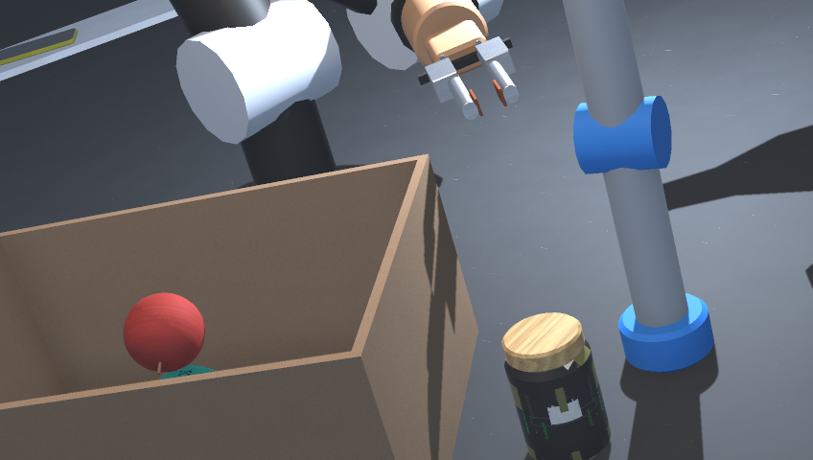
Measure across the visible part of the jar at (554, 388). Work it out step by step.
True span ≈ 6.0 cm
Edges: (514, 399), (597, 378)
Span in pixels = √((597 - 514)² + (399 - 378)²) = 86 px
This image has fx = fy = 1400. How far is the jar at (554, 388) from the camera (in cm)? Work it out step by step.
Depth = focal length × true span / span in pixels = 1400 × 6.0 / 86 = 97.7 cm
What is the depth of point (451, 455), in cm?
104.8
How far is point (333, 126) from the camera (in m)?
1.747
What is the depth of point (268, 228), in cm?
118.3
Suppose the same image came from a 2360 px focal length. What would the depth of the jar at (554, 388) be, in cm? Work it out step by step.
Depth = focal length × true span / span in pixels = 2360 × 6.0 / 86 = 164.7 cm
